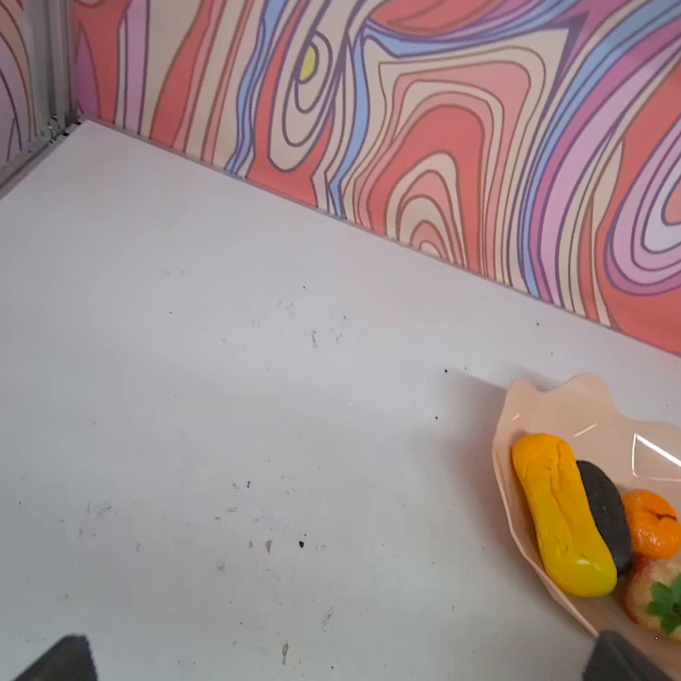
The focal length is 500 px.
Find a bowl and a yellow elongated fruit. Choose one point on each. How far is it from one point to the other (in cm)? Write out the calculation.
Bowl: pixel (641, 452), depth ≈ 47.1 cm
Yellow elongated fruit: pixel (576, 556), depth ≈ 35.7 cm
Gap in the image plane ≈ 12.9 cm
Depth gap = 47.1 - 35.7 = 11.4 cm
Straight-line distance = √(gap in the image plane² + depth gap²) = √(12.9² + 11.4²) = 17.2 cm
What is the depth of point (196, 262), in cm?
48.9
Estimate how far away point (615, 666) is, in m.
0.085
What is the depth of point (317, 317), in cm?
49.7
